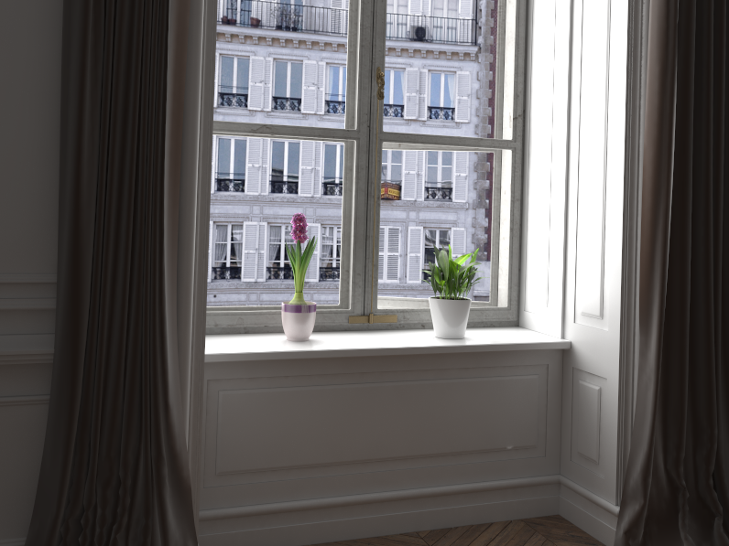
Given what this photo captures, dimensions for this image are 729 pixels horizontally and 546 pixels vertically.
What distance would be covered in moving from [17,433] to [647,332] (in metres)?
2.02

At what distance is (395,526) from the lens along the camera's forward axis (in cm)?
308

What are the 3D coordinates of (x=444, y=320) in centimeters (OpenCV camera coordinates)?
(31, 18, 318)

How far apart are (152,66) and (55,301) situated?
0.71 metres

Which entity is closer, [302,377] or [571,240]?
[302,377]

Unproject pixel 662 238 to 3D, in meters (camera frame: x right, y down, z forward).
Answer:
(1.03, -0.12, 2.79)

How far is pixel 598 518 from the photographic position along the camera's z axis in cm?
307

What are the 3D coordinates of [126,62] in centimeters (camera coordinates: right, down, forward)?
(-67, -59, 222)

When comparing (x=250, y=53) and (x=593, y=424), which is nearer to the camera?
(x=593, y=424)

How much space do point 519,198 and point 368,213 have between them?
70cm

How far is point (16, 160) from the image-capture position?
7.28ft

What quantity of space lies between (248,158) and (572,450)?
11.7 ft

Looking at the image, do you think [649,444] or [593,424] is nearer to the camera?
[649,444]

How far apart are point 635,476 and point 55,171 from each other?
6.96 feet

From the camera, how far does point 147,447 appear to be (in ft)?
7.42

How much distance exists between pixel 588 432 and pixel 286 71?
3.86m

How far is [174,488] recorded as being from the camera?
234 cm

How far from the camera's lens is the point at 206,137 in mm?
2369

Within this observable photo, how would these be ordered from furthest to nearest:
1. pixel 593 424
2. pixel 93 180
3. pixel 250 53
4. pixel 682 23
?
1. pixel 250 53
2. pixel 593 424
3. pixel 682 23
4. pixel 93 180

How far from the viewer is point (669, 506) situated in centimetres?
286

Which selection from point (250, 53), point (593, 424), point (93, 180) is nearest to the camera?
point (93, 180)

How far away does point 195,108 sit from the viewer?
231cm

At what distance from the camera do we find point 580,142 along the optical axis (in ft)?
10.3
